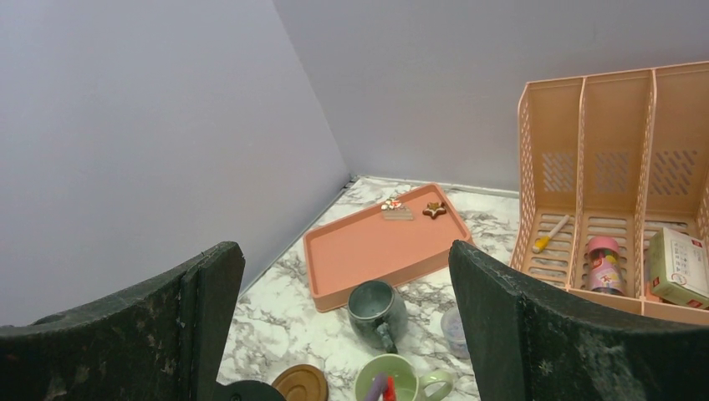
what depth is the pink bottle at (600,261) at
[millimetres] Answer: 545 millimetres
what depth is the white box at (679,266) at
[millimetres] Answer: 492 millimetres
what depth is the surface at (222,312) at
[millimetres] Answer: 128 millimetres
what depth is the surface at (430,54) at
[millimetres] Answer: 712 millimetres
what depth is the surface at (574,241) at
[millimetres] Answer: 537 millimetres
what depth is the surface at (52,324) at
[millimetres] Answer: 68 millimetres
